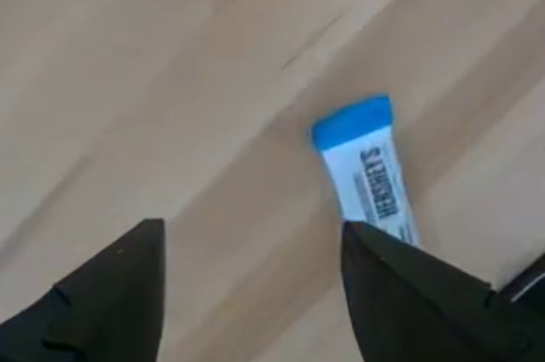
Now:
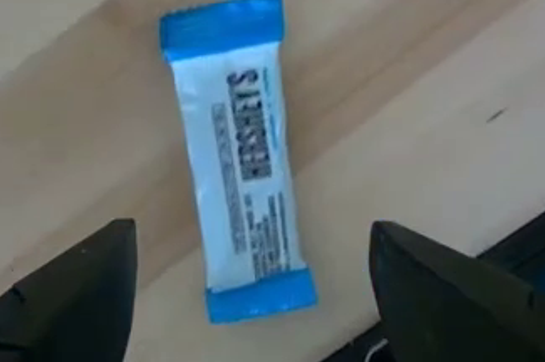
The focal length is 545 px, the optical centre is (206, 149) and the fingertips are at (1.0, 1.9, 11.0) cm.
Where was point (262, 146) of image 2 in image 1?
[389, 195]
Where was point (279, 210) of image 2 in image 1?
[406, 233]
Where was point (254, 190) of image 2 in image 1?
[387, 222]
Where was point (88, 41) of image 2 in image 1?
[264, 148]
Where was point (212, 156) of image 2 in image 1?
[357, 207]
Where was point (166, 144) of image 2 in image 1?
[323, 202]
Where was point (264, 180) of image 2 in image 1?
[393, 215]
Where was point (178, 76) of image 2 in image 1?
[328, 159]
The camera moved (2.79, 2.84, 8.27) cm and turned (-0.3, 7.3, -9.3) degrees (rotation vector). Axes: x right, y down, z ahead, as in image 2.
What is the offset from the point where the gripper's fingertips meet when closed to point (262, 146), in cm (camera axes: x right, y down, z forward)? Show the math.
Match in image 1: (389, 195)
Lens distortion: small
Corrected for the turn = (389, 195) rotated by (0.3, -7.3, 9.3) degrees = (306, 213)
Parallax in y = 213 - 146 = 67 px
Pixels from centre = 213 - 149 = 64 px
Depth = (focal length * move down - pixels from centre * move ahead) / parallax = (545 * 2.84 - 64 * 8.27) / 67 = (1547.8 - 529.28) / 67 = 1018.52 / 67 = 15.2 cm
Right of the camera = (x - centre x) * depth / focal length = (262 - 206) * 15.2 / 545 = 1.6 cm
Down from the camera = (y - centre y) * depth / focal length = (146 - 149) * 15.2 / 545 = -0.1 cm
From the fingertips = (right, down, depth) - fingertips = (1.6, -0.1, 15.2) - (1.0, 1.9, 11.0) = (0.6, -2.0, 4.2) cm
Would closing now pinch that exact spot? no
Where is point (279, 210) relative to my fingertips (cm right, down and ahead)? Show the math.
Match in image 1: (406, 233)
Lens distortion: small
Corrected for the turn = (406, 233) rotated by (0.3, -7.3, 9.3) degrees = (315, 252)
Parallax in y = 252 - 210 = 42 px
Pixels from centre = 252 - 149 = 103 px
Depth = (focal length * move down - pixels from centre * move ahead) / parallax = (545 * 2.84 - 103 * 8.27) / 42 = (1547.8 - 851.81) / 42 = 695.99 / 42 = 16.6 cm
Right of the camera = (x - centre x) * depth / focal length = (279 - 206) * 16.6 / 545 = 2.2 cm
Down from the camera = (y - centre y) * depth / focal length = (210 - 149) * 16.6 / 545 = 1.9 cm
From the fingertips = (right, down, depth) - fingertips = (2.2, 1.9, 16.6) - (1.0, 1.9, 11.0) = (1.2, 0.0, 5.6) cm
Would closing now pinch that exact spot? no
